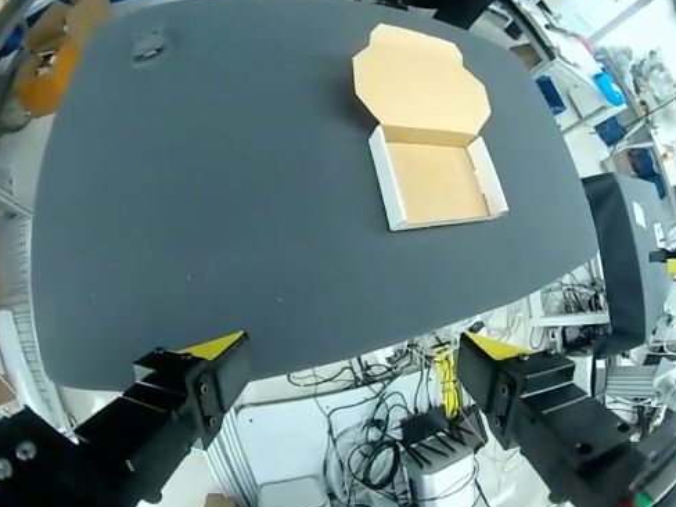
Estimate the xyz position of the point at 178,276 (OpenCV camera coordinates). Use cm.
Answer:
(-18.5, 2.8, 30.0)

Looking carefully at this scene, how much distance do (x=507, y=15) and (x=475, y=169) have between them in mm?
3611

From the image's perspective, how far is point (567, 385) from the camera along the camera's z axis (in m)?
0.05

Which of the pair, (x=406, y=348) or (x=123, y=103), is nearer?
(x=123, y=103)

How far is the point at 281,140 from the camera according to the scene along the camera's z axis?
14.48 inches

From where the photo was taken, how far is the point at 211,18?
377 millimetres

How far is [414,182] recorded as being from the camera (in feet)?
1.35

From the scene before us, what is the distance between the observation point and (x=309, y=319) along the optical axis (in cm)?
33.3

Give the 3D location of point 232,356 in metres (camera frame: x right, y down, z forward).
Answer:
(-0.038, 0.037, 0.094)

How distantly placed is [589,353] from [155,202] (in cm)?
186.9

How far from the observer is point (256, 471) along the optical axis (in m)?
0.81

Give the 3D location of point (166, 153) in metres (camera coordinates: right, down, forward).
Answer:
(-0.228, -0.128, 0.320)

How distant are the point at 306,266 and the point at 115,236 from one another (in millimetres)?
249

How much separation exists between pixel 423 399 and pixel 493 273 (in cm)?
83.7

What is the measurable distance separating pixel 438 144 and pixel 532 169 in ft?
0.88

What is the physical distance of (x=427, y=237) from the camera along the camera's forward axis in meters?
0.40

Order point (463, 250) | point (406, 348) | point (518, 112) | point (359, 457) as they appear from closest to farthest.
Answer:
point (463, 250) → point (518, 112) → point (359, 457) → point (406, 348)

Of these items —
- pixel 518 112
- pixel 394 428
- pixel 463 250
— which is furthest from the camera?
pixel 394 428

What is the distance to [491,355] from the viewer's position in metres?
0.08

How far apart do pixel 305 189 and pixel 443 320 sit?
259 mm

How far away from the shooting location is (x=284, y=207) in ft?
1.15

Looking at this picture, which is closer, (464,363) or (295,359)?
(464,363)

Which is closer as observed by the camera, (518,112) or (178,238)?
(178,238)
